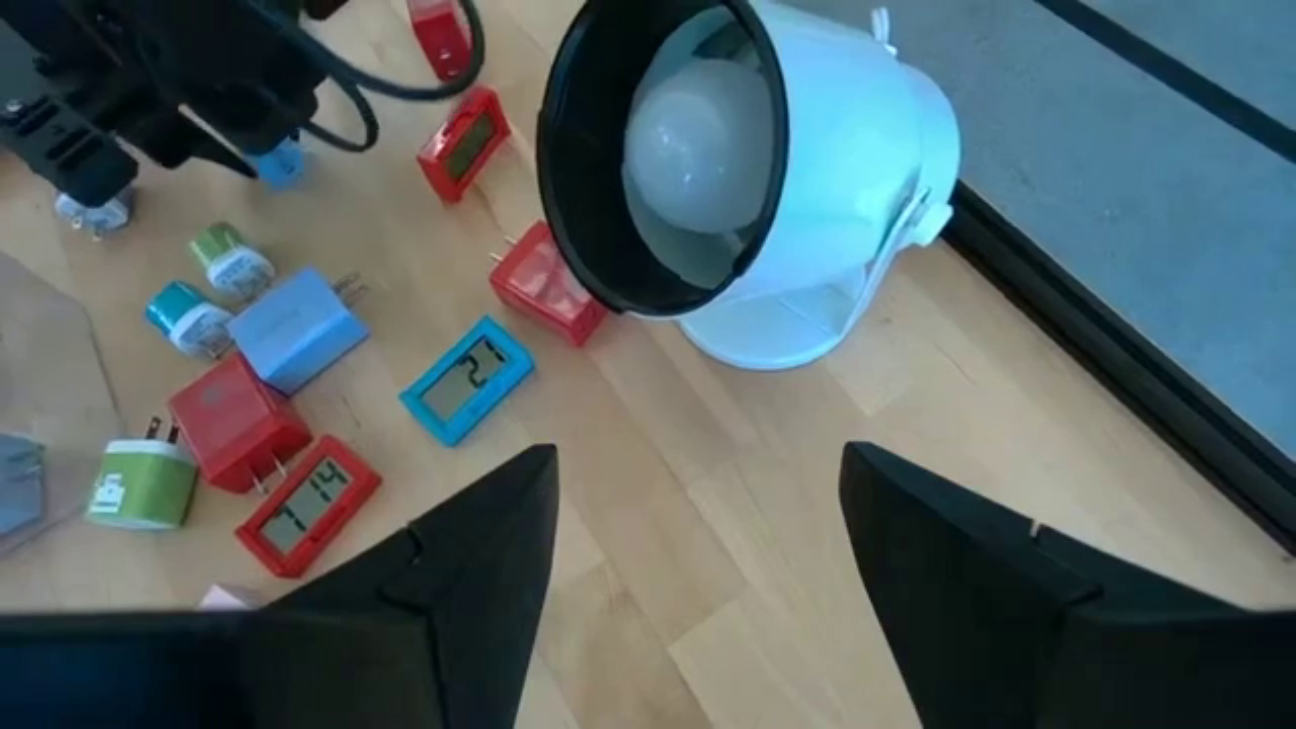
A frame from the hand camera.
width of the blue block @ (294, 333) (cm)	6
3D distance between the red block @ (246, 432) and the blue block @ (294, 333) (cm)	6
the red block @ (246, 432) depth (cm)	32
